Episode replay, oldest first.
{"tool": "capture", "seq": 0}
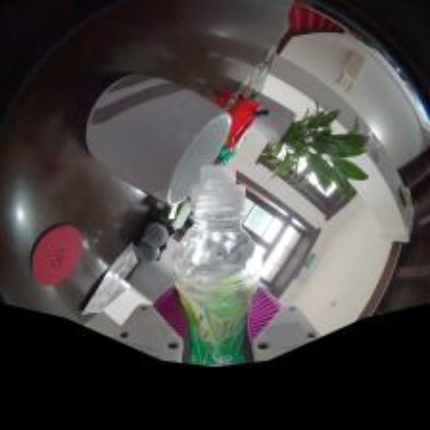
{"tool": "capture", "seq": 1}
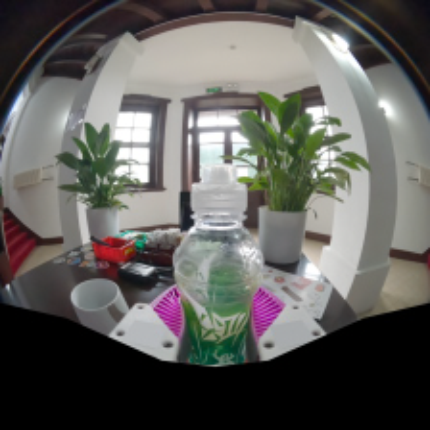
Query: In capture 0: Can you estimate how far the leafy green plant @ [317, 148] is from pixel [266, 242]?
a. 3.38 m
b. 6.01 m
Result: a. 3.38 m
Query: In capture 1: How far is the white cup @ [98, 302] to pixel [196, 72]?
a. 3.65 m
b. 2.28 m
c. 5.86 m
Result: a. 3.65 m
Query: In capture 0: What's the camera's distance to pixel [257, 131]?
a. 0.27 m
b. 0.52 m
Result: b. 0.52 m
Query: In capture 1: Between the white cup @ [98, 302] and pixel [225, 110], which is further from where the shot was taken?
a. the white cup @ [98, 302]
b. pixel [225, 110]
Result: b. pixel [225, 110]
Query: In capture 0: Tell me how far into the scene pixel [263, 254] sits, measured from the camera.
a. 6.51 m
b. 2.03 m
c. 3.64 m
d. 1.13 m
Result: c. 3.64 m
